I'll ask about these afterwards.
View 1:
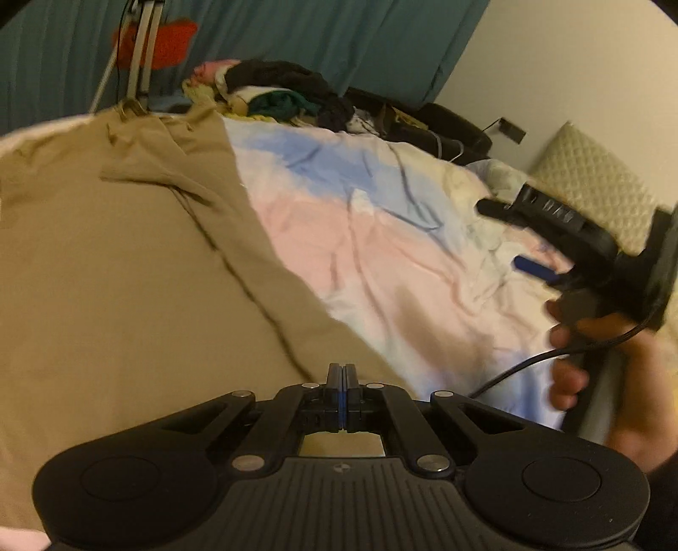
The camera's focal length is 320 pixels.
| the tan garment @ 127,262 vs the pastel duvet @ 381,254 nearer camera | The tan garment. |
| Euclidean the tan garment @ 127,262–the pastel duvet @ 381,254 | 32.6 cm. |
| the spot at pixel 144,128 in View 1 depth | 38.8 cm. |
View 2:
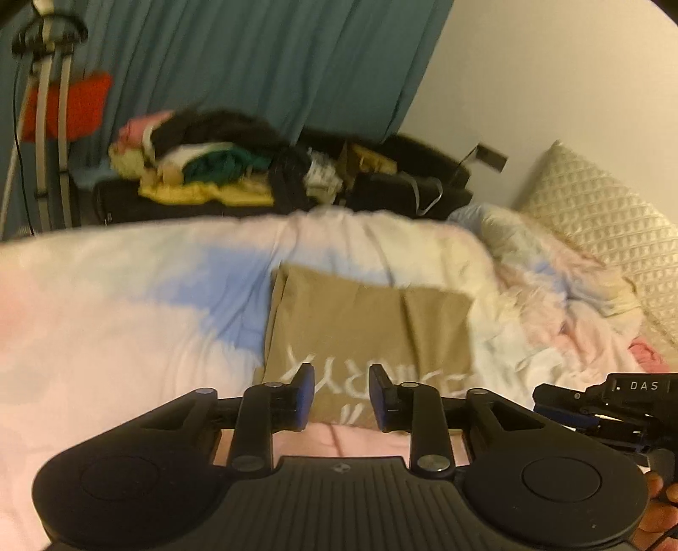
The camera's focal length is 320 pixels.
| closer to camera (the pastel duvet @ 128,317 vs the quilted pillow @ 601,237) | The pastel duvet. |
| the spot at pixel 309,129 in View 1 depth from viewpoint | 64.0 cm. |
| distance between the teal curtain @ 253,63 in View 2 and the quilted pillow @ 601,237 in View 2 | 160.0 cm. |
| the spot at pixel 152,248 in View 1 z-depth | 28.4 cm. |
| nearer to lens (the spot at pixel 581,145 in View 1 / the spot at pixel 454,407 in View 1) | The spot at pixel 454,407 in View 1. |
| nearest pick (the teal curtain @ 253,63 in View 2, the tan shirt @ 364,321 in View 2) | The tan shirt. |
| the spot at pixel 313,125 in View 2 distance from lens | 146.0 cm. |
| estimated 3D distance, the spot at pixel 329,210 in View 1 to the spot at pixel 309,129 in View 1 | 29.2 cm. |
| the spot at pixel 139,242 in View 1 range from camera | 28.2 cm. |
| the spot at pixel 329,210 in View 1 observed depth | 47.9 cm. |
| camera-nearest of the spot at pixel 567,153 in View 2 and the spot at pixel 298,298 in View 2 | The spot at pixel 298,298 in View 2. |
